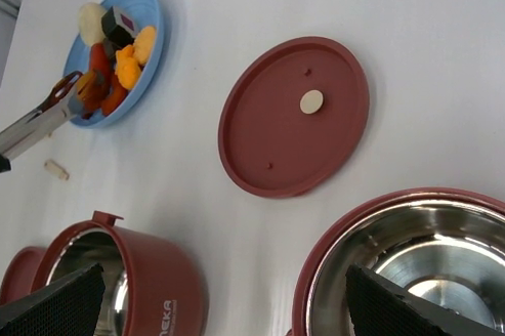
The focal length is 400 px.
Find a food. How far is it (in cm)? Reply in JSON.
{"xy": [144, 41], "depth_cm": 48.8}
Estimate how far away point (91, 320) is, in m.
0.136
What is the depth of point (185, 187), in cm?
41.6
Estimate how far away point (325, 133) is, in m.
0.329
